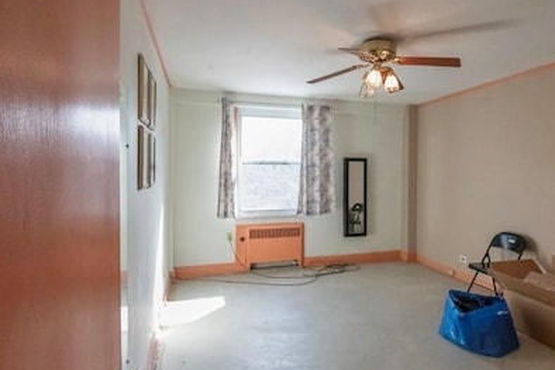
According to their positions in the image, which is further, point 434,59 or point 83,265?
point 434,59

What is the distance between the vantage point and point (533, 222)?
10.3 feet

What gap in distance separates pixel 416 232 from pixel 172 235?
3.19m

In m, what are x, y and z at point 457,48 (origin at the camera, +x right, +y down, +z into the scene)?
(1.38, -1.04, 2.61)

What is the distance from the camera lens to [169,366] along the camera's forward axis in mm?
2552

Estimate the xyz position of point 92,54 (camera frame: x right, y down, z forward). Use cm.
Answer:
(-37, -27, 81)

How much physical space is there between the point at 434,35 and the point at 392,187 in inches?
116

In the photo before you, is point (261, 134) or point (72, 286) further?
point (261, 134)

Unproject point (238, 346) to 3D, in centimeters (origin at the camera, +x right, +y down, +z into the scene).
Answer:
(-25, 117, 277)

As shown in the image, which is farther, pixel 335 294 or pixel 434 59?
pixel 335 294

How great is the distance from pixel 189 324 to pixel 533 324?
2.69 metres

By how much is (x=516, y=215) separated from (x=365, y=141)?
2156 mm

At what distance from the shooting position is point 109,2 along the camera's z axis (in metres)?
0.93

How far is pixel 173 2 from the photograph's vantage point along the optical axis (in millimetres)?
2103

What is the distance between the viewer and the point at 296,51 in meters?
2.84

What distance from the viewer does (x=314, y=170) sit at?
4.70 meters

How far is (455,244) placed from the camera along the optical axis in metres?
4.20

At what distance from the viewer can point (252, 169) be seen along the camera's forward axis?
4.71m

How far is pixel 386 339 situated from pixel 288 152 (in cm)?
270

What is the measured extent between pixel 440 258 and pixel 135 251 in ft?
12.5

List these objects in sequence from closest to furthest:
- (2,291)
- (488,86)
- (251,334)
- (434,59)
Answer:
(2,291)
(434,59)
(251,334)
(488,86)

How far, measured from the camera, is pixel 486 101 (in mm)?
3653

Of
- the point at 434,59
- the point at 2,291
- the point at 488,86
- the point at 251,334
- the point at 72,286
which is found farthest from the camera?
the point at 488,86
